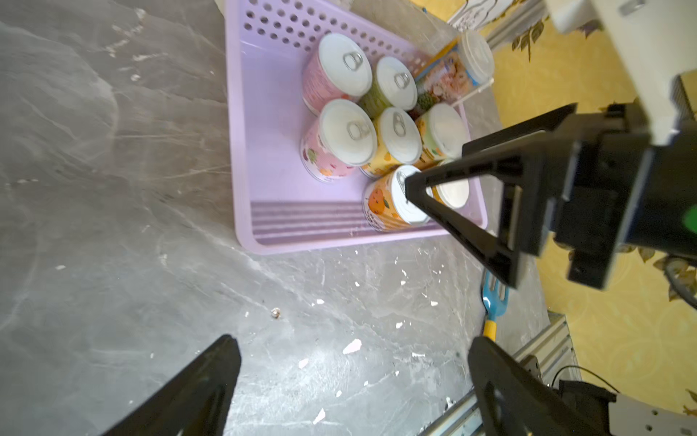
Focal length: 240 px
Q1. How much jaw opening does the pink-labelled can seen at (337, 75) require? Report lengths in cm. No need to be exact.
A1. Approx. 9 cm

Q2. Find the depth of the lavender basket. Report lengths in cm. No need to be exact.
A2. Approx. 29 cm

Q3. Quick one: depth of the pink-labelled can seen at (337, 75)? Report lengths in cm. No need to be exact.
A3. Approx. 29 cm

